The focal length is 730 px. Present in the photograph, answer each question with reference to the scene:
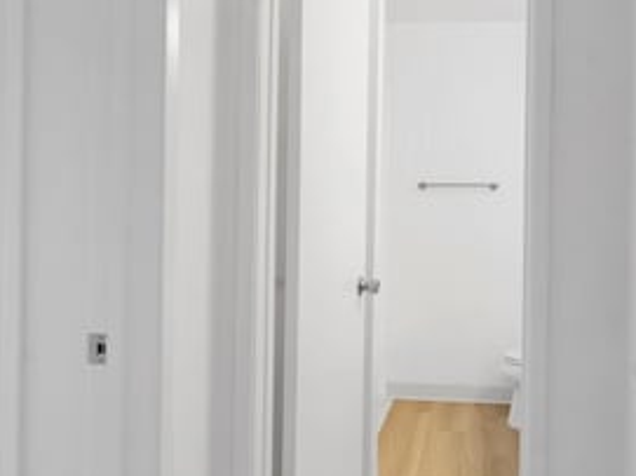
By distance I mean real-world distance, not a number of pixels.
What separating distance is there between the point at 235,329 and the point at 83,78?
621 mm

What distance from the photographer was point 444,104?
4297mm

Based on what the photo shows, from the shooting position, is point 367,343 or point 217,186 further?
point 367,343

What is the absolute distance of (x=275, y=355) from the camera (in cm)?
201

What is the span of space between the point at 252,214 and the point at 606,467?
3.20ft

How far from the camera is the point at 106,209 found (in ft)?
4.68

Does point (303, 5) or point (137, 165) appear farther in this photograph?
point (303, 5)

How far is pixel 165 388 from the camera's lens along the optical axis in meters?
1.41

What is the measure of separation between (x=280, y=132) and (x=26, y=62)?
0.64 metres

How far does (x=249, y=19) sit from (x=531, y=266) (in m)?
0.85

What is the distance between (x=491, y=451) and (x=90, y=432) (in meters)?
2.49

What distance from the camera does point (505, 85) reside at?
167 inches

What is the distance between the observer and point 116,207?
1.41 meters

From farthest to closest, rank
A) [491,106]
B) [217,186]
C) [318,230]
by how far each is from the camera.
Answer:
1. [491,106]
2. [318,230]
3. [217,186]

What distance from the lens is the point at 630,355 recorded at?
4.91ft

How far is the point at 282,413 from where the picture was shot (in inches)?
75.2

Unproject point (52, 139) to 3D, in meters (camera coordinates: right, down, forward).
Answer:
(-0.49, -0.19, 1.49)

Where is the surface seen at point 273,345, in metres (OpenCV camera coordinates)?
(-0.10, 0.26, 1.83)

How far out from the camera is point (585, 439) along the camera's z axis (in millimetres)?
1551

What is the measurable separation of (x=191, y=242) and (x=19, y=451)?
20.1 inches

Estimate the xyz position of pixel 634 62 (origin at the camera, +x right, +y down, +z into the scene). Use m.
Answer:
(0.68, -0.38, 1.46)

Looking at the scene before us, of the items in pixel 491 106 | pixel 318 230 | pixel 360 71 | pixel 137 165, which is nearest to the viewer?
pixel 137 165

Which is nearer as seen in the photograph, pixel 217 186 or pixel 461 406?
pixel 217 186
